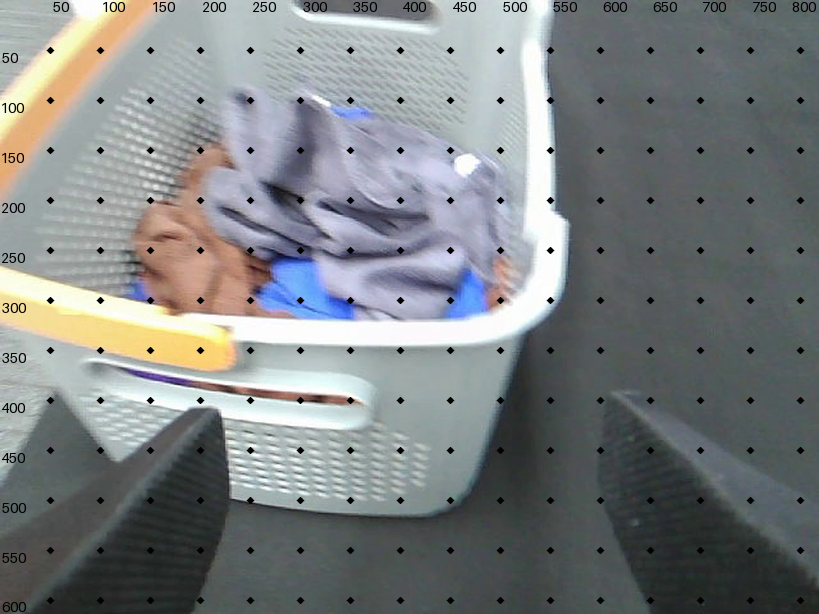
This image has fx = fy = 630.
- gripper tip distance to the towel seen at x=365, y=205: 0.276 m.
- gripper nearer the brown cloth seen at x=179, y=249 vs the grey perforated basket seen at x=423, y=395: The grey perforated basket.
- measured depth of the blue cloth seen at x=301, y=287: 0.429 m.
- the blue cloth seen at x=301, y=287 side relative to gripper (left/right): Left.
